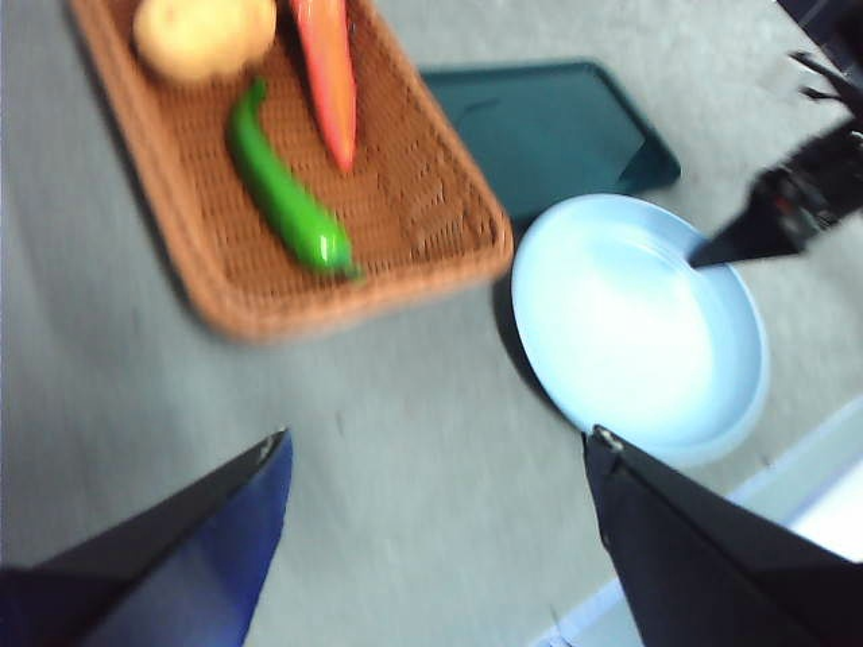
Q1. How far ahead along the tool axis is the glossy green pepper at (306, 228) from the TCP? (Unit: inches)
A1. I'd say 9.3 in.

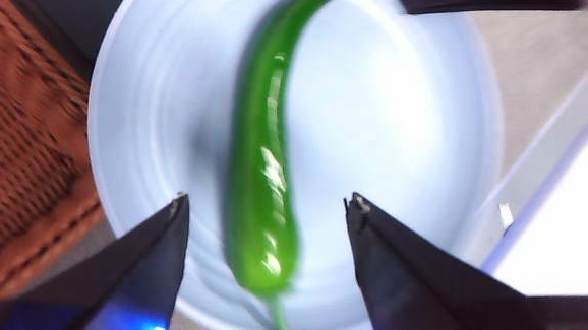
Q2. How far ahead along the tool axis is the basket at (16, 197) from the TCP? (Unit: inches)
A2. I'd say 5.8 in.

